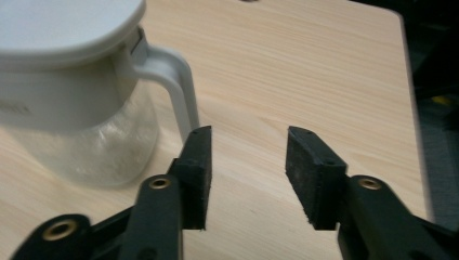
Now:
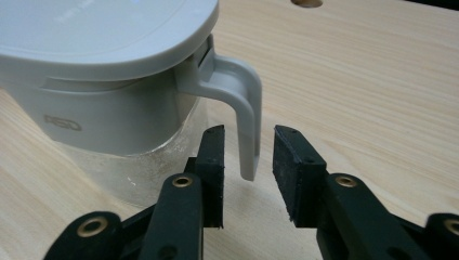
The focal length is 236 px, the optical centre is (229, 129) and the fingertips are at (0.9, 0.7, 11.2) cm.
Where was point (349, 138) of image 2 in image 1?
[282, 114]
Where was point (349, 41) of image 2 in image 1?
[284, 31]
